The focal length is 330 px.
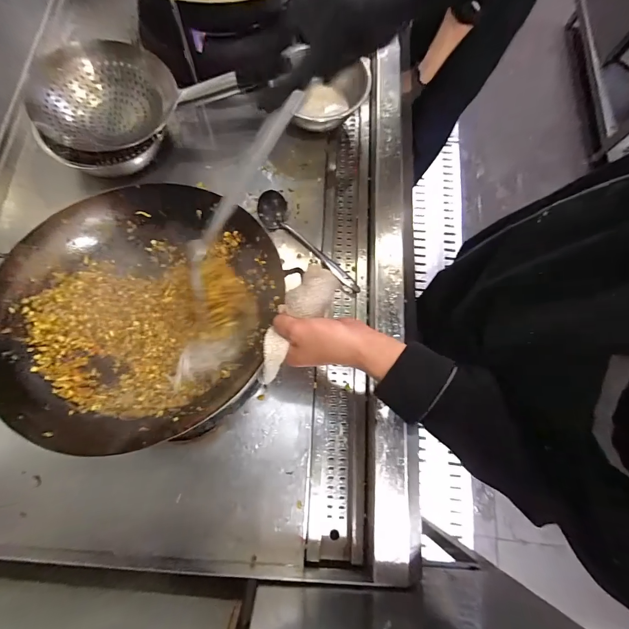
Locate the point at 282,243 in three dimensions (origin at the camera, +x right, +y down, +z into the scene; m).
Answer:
(-0.070, -0.143, 0.671)

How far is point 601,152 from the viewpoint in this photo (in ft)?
5.23

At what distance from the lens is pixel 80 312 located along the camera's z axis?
18.78 inches

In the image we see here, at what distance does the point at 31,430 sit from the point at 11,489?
10.71 inches

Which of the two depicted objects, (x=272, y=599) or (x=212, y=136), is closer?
(x=272, y=599)

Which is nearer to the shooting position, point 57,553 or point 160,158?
point 57,553

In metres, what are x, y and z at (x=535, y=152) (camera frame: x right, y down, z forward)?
(1.274, -0.935, 2.050)

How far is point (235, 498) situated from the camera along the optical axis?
0.52 metres

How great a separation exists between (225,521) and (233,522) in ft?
0.04

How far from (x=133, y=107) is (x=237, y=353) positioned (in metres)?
0.56

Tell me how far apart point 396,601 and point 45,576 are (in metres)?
0.54

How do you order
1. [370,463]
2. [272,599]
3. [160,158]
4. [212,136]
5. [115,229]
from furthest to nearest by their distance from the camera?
[212,136] → [160,158] → [370,463] → [115,229] → [272,599]

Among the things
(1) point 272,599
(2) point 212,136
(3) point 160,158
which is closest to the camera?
(1) point 272,599

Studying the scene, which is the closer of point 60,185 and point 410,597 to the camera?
point 410,597

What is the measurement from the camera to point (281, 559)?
49.5cm

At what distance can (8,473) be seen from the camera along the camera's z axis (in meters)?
0.51

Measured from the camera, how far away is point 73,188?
0.72m

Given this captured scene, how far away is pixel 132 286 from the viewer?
1.678 feet

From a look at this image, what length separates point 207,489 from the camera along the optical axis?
1.680 feet

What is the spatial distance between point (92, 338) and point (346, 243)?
1.638 ft

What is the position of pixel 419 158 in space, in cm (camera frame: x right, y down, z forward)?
(33.4, -50.1, 111.2)

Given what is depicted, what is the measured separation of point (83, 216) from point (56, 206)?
31.9 cm

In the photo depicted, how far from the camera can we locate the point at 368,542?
515 millimetres
